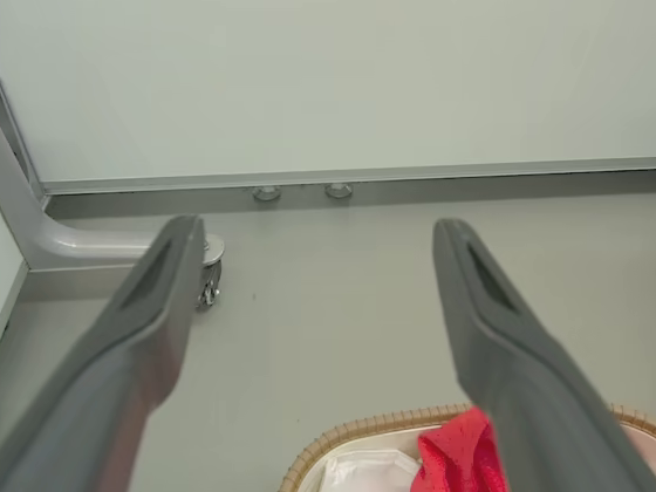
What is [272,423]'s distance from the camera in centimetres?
57.0

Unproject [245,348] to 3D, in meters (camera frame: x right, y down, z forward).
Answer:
(-0.089, 0.111, 0.629)

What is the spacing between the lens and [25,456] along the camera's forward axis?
0.062 m

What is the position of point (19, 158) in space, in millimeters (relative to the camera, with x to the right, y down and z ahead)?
(-361, -102, 646)

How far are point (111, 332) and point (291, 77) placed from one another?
1.902 ft

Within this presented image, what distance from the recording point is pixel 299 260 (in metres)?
0.724

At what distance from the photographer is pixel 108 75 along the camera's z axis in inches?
23.47

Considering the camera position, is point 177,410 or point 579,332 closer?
point 177,410

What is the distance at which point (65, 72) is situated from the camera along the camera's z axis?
0.588 m

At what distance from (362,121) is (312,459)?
1.346 feet

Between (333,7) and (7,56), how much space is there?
13.59 inches

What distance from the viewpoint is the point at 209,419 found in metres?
0.572

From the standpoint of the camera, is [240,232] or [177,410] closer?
[177,410]

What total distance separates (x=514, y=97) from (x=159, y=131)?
0.420 meters

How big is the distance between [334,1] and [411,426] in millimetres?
411

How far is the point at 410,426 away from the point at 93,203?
1.869 ft

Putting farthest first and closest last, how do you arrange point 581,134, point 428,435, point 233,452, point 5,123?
point 581,134 → point 5,123 → point 233,452 → point 428,435

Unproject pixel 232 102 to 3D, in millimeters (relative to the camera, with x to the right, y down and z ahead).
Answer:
(-107, -164, 637)

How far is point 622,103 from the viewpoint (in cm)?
70.0

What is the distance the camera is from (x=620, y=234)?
770 mm

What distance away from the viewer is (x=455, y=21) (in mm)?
599

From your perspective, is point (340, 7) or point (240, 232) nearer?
point (340, 7)

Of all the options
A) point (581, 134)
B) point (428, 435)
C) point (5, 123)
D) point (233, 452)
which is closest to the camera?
point (428, 435)
